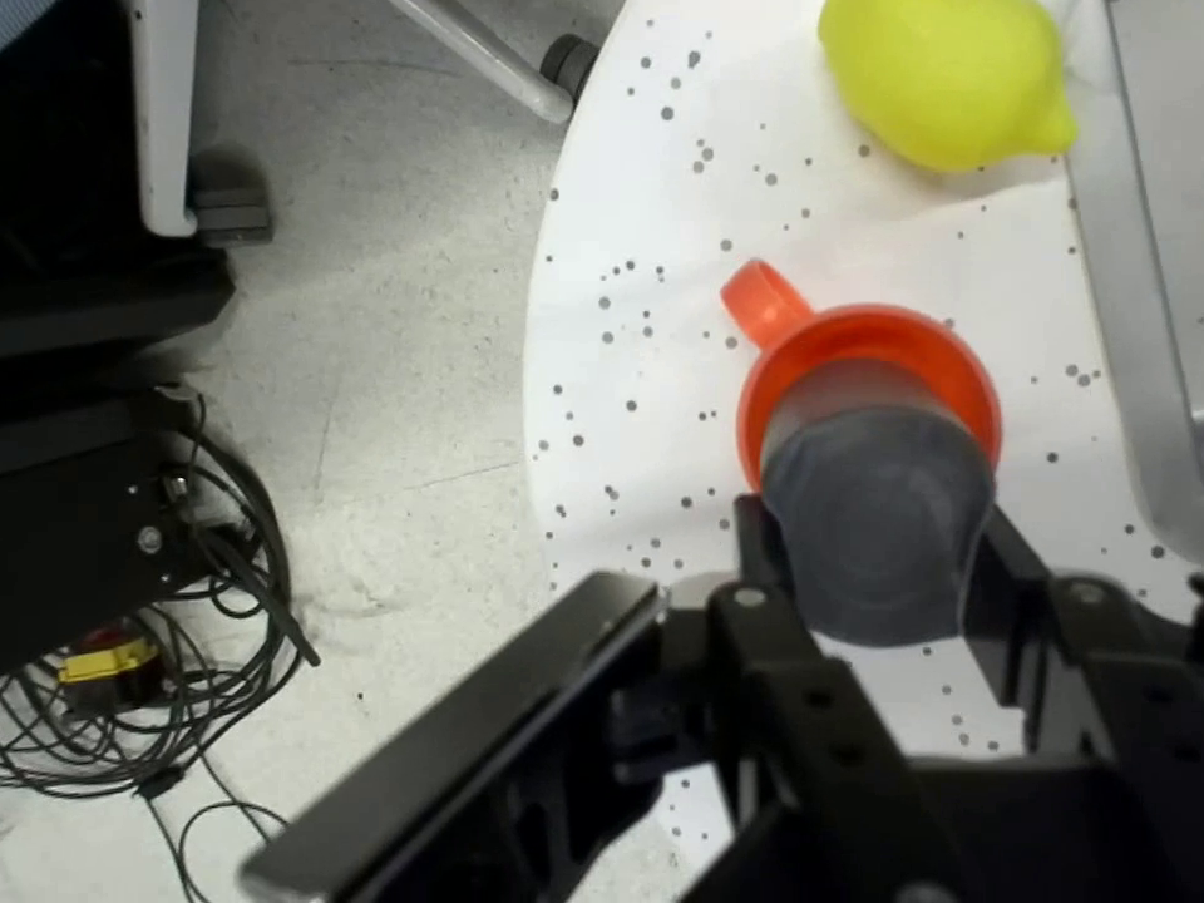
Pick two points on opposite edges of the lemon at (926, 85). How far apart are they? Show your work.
Physical size ≈ 4.6 cm
Opposite edges: (837, 85), (1062, 85)
Size in the image = 1062 − 837 = 225 px
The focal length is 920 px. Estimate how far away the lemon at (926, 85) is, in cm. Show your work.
Distance = focal length × physical size / size in the image = 920 × 4.6 / 225 = 18.8 cm
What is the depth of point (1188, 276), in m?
0.274
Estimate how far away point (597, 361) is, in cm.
25.3
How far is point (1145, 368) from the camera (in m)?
0.217
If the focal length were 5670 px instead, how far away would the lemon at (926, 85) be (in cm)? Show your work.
Distance = focal length × physical size / size in the image = 5670 × 4.6 / 225 = 115.9 cm
